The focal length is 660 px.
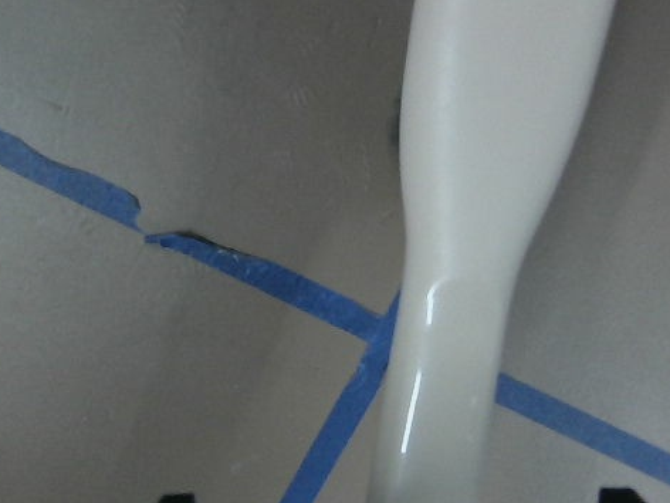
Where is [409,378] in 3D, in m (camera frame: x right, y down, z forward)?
(0.016, 0.027, 0.140)

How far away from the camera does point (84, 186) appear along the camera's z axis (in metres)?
0.194

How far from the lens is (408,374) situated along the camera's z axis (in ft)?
0.460

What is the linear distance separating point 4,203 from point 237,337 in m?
0.079

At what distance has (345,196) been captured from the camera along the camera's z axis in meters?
0.191

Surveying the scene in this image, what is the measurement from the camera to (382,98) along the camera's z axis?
183 millimetres

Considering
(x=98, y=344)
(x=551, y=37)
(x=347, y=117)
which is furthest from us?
(x=98, y=344)

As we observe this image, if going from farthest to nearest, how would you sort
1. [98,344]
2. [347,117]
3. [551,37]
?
[98,344] > [347,117] > [551,37]

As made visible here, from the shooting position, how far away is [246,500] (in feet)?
0.725

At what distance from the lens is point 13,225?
0.199m

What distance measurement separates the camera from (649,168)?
184 millimetres

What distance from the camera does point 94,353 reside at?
0.209 m

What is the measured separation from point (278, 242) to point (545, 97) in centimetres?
9.2

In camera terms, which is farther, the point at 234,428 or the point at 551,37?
the point at 234,428

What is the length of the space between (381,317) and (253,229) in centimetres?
4.7

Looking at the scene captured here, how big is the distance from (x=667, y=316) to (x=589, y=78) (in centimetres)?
9.7

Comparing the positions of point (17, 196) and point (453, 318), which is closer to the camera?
point (453, 318)

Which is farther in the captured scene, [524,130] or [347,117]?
[347,117]

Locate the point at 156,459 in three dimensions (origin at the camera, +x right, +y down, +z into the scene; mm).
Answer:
(-59, 69, 218)

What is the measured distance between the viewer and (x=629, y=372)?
0.661 ft

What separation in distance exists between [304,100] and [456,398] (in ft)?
0.306

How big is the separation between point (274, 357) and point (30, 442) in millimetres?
88

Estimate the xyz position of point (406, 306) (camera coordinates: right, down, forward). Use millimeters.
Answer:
(16, 12, 143)
